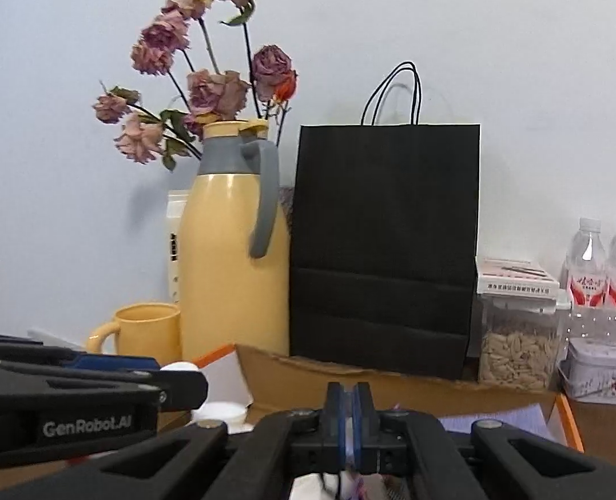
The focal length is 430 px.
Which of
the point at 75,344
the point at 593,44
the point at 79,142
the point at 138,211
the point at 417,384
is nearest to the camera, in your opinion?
the point at 417,384

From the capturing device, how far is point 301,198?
0.59m

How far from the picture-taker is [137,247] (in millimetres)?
869

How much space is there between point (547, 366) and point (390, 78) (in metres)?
0.47

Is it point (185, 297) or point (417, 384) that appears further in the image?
point (185, 297)

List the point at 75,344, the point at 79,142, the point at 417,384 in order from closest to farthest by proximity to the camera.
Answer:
the point at 417,384, the point at 79,142, the point at 75,344

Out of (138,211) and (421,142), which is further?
(138,211)

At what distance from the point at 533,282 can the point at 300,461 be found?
42.4 centimetres

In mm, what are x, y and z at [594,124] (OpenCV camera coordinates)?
(412, -197, 503)

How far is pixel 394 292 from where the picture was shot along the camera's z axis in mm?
538

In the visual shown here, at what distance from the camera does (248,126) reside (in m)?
0.46

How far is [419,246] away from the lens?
521 mm

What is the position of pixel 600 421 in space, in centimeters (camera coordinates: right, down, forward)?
(32.8, 18.8, 36.7)

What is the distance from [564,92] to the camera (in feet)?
1.69

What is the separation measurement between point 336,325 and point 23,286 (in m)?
1.08

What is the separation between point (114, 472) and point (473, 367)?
543 millimetres

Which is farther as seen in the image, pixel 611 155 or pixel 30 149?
pixel 30 149

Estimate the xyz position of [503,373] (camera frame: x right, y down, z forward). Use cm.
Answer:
(24.1, 15.1, 47.1)

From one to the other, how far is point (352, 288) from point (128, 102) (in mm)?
477

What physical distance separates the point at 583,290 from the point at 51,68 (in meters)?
1.35

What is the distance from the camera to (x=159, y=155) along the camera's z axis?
60.0 cm

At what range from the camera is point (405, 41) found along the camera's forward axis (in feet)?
2.00

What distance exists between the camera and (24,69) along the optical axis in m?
1.04
